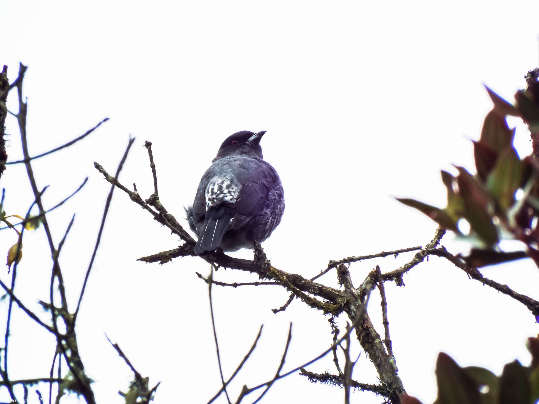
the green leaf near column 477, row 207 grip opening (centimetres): 3.1
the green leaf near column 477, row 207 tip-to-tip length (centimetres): 8.2
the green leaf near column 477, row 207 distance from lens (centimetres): 73.2
